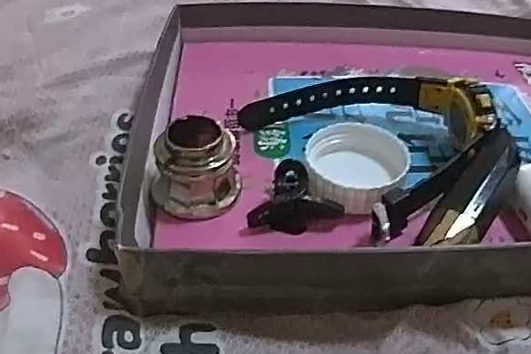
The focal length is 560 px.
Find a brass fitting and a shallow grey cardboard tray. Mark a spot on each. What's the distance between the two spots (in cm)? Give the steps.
Brass fitting: pixel (192, 166), depth: about 23.8 cm
Shallow grey cardboard tray: pixel (410, 275), depth: about 21.8 cm
Difference in the image plane: about 10.2 cm
Depth difference = 23.8 - 21.8 = 2.0 cm
Straight-line distance = sqrt(difference in the image plane^2 + depth difference^2) = sqrt(10.2^2 + 2.0^2) = 10.4 cm
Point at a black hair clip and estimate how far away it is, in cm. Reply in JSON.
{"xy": [292, 209], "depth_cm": 24.8}
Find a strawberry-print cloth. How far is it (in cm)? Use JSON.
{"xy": [50, 63], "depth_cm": 33.6}
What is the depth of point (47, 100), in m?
0.31
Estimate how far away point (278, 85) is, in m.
0.34
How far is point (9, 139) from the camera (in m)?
0.28
